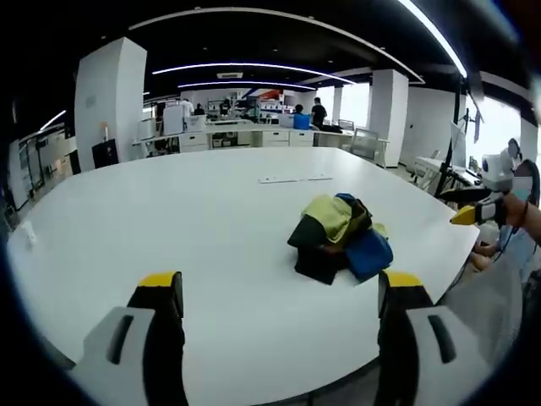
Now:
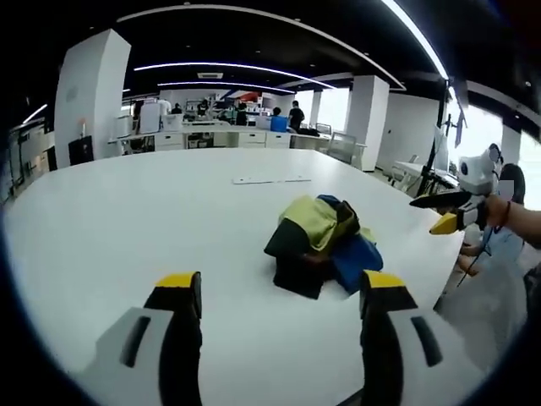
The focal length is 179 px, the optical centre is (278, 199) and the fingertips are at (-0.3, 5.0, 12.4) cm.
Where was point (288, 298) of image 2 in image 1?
[306, 283]
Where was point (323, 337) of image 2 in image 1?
[334, 317]
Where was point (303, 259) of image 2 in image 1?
[320, 249]
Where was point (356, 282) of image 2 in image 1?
[367, 274]
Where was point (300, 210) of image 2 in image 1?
[319, 207]
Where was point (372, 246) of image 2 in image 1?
[384, 240]
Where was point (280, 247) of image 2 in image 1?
[301, 239]
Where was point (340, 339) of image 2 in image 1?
[350, 322]
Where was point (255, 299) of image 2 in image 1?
[278, 283]
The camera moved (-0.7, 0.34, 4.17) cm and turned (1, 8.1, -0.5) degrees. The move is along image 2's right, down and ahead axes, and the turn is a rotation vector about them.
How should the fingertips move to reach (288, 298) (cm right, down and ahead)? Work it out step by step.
Match in image 1: (306, 283)
Lens distortion: too large to triangulate
Depth ≈ 21.4 cm
Right of the camera ≈ 1.4 cm
Down from the camera ≈ 13.3 cm
Offset = (right, down, depth) - fingertips = (1.4, 13.3, 21.4) - (-0.3, 5.0, 12.4) = (1.7, 8.3, 9.0) cm
Would the fingertips close on that exact spot? no
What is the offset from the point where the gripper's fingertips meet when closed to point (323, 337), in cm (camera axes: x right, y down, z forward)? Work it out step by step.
Match in image 1: (334, 317)
Lens distortion: too large to triangulate
Depth ≈ 16.1 cm
Right of the camera ≈ 5.3 cm
Down from the camera ≈ 16.4 cm
Offset = (right, down, depth) - fingertips = (5.3, 16.4, 16.1) - (-0.3, 5.0, 12.4) = (5.6, 11.4, 3.7) cm
Would the fingertips close on that exact spot? no
